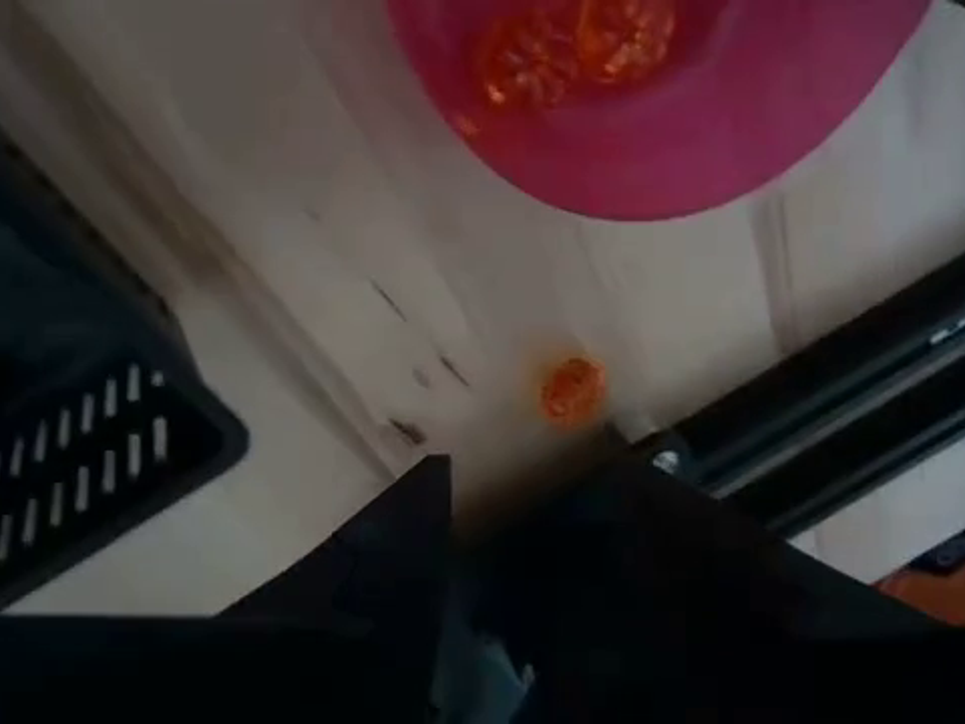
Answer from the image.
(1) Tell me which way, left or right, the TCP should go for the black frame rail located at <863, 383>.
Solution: right
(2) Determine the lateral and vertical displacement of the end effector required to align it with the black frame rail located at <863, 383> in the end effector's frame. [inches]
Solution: 5.1 right, 1.2 down
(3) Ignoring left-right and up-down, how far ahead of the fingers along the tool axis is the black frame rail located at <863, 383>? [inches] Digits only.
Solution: 4.6
